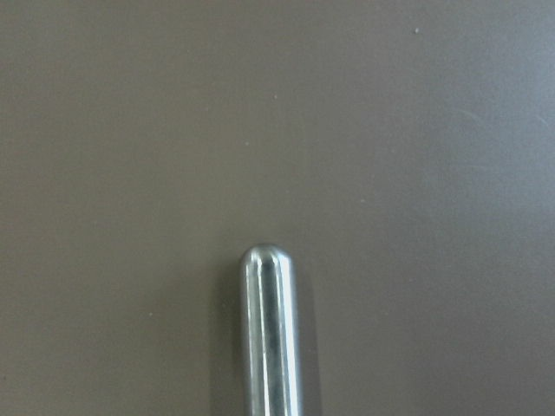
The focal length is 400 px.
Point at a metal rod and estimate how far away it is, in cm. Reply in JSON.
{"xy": [270, 338], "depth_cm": 17.1}
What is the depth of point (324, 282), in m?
0.190
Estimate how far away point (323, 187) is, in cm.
19.3
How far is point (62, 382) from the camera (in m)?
0.166
